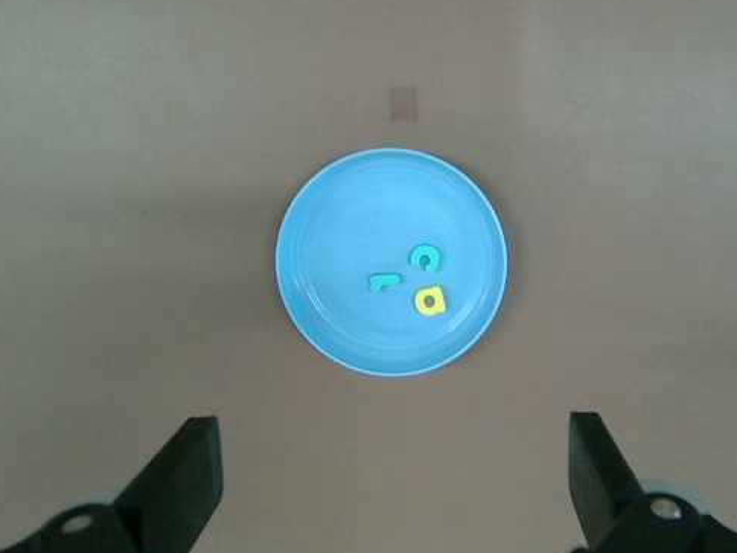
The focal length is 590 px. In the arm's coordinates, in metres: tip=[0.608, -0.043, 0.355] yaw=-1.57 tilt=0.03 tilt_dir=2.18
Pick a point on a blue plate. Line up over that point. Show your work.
Blue plate: at (331, 276)
Going straight down, the gripper lands at: (435, 232)
Gap right in the picture ≈ -0.092 m
Gap up in the picture ≈ -0.037 m
Picture right, in the arm's axes = (cos(yaw), sin(yaw)) = (cos(-1.57), sin(-1.57)) = (0.001, -1.000)
Picture up, in the arm's axes = (-sin(yaw), cos(yaw)) = (1.000, 0.001)
Move = gap right × picture right + gap up × picture up = -0.092 × (0.001, -1.000) + (-0.037) × (1.000, 0.001) = (-0.037, 0.092) m
Goal = tip + move = (0.608, -0.043) + (-0.037, 0.092) = (0.571, 0.049) m
Distance to move = √((-0.037)² + 0.092²) = 0.099 m
Lined up already (within 0.02 m)? 0.099 ≥ 0.02, so no
